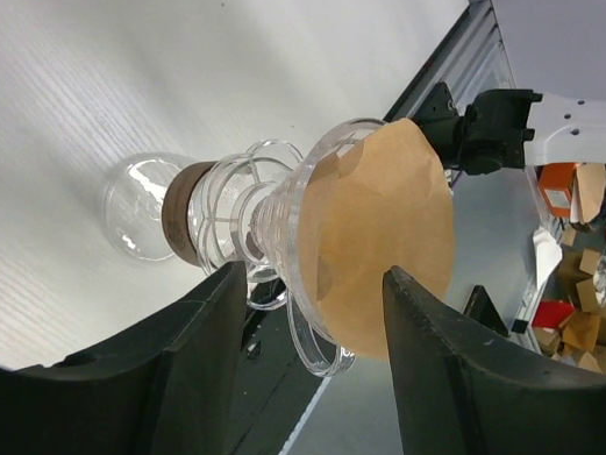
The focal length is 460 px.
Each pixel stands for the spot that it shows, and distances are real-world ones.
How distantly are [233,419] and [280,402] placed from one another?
0.189 feet

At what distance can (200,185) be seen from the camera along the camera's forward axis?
10.20 inches

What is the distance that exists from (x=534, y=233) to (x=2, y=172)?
0.931m

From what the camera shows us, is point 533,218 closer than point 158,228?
No

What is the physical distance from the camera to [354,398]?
54.5cm

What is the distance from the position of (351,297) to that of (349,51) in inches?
15.44

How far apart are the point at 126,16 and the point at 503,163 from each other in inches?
15.50

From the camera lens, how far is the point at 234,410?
422 mm

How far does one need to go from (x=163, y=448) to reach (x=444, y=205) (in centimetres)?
17.3

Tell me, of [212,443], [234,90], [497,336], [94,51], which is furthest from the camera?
[234,90]

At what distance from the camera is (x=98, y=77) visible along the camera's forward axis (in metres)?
0.321

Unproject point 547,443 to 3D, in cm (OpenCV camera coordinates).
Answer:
(2.7, 2.4, 5.1)

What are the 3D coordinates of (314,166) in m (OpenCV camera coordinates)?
(0.005, -0.024, 0.181)

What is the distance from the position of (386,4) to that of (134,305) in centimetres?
44.8

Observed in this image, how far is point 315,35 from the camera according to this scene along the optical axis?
1.525ft

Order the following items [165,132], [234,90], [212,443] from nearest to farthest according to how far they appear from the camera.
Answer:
1. [212,443]
2. [165,132]
3. [234,90]

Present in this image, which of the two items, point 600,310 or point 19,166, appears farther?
point 600,310

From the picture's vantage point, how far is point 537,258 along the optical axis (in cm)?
93.2

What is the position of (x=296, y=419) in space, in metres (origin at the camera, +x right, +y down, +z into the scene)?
(-0.007, 0.201, 0.478)

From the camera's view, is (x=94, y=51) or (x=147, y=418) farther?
(x=94, y=51)

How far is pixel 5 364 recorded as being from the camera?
11.61 inches

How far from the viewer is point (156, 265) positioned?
363mm

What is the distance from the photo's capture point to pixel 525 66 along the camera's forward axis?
0.778 meters
